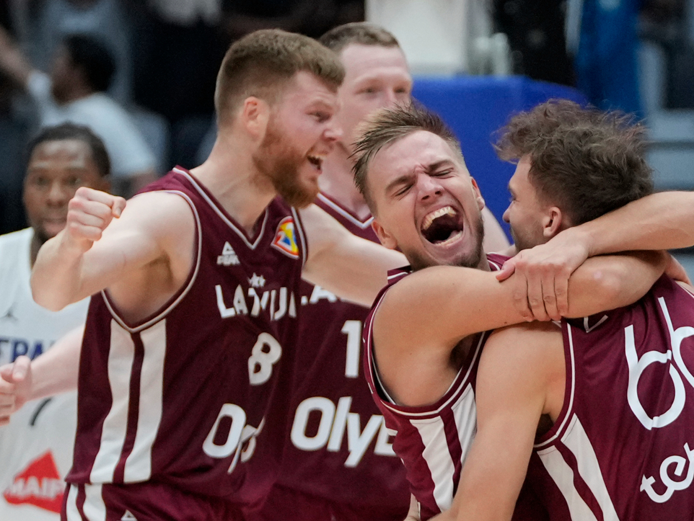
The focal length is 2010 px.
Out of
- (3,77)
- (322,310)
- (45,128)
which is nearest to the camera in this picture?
(322,310)

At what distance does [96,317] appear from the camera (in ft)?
22.1

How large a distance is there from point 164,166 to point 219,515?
30.0 ft

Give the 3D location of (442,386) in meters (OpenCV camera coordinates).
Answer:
(0.24, 0.32, 5.04)

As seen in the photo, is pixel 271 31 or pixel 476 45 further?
pixel 476 45

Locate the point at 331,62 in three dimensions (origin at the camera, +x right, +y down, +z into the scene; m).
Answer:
(-0.06, -0.75, 7.57)

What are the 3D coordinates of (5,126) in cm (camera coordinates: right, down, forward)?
(-254, -100, 1493)

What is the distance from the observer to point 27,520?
8.81 metres

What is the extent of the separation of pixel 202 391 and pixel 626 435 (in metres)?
2.45

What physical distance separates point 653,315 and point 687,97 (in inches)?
491

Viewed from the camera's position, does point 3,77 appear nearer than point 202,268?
No

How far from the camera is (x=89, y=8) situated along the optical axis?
1600 cm

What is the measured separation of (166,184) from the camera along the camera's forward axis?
6766 mm

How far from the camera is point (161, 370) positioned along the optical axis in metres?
6.59

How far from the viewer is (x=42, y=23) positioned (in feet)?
54.8

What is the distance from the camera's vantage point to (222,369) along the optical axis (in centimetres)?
680

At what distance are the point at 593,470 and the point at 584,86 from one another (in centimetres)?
824

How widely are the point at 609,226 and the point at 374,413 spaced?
3.46 meters

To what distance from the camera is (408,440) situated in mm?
5230

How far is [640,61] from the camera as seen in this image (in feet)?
49.3

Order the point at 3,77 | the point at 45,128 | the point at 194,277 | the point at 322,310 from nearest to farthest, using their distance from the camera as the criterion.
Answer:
1. the point at 194,277
2. the point at 322,310
3. the point at 45,128
4. the point at 3,77

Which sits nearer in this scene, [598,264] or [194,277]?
[598,264]

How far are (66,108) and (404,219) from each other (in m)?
8.61
